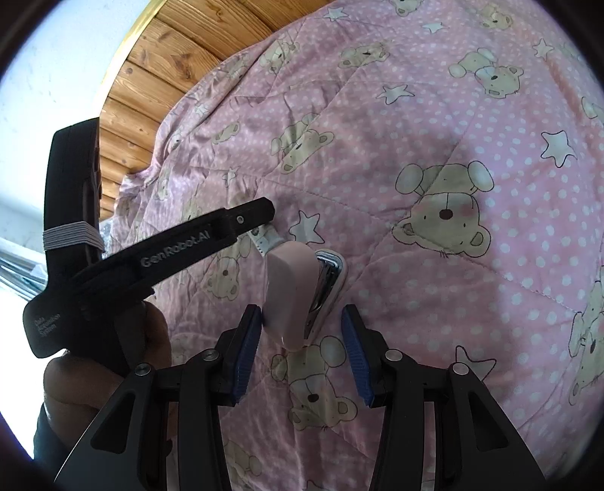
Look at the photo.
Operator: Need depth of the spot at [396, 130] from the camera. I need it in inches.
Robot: I'd estimate 5.2 inches.
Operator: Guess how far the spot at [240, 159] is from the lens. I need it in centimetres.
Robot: The camera is 23.2 centimetres from the spot at [240, 159].
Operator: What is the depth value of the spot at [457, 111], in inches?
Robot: 4.1 inches or so.
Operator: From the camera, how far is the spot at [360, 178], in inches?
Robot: Roughly 5.5 inches.
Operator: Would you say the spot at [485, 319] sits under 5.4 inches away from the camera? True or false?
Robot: True.
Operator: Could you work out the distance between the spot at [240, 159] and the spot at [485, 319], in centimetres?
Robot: Approximately 24.9 centimetres.
